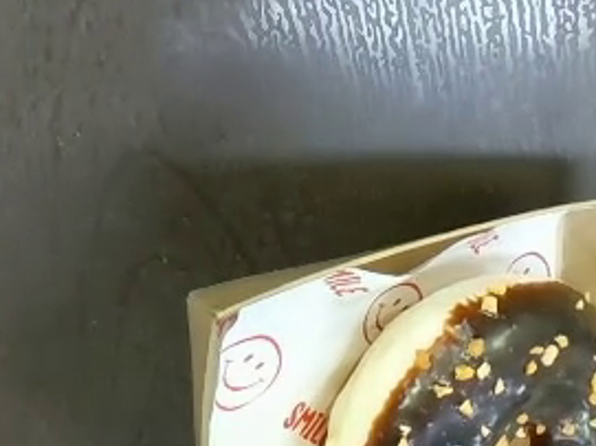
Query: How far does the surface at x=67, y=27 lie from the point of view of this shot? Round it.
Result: ~20 cm
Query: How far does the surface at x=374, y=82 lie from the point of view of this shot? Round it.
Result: ~21 cm
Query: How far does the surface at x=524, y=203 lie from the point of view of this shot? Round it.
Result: ~22 cm
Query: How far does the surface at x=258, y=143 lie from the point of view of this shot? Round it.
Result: ~21 cm
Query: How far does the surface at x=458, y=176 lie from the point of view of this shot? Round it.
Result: ~22 cm
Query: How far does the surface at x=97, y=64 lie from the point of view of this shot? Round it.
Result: ~20 cm
